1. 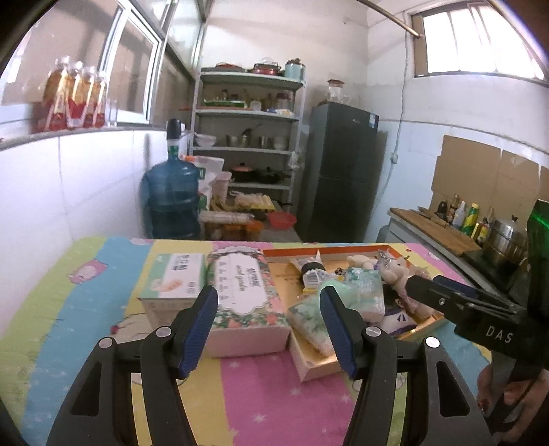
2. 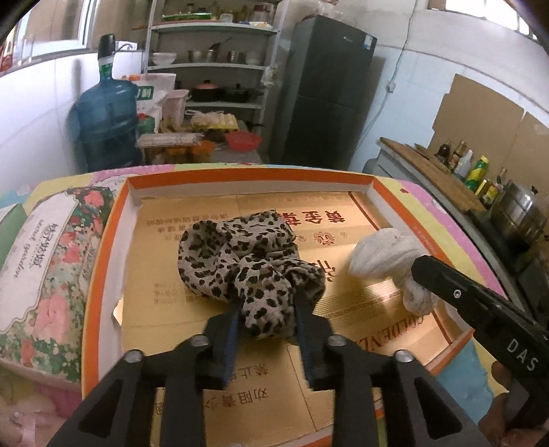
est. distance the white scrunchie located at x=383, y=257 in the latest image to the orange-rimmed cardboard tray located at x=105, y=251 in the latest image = 7.8 in
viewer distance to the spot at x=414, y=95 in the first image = 50.6 in
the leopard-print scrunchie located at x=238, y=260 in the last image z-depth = 5.3 in
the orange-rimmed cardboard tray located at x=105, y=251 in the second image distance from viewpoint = 4.7 in
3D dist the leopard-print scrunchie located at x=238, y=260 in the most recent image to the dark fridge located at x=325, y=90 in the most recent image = 70.7 in
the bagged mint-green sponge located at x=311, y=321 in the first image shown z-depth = 9.0 in
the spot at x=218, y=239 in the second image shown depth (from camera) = 5.8 in
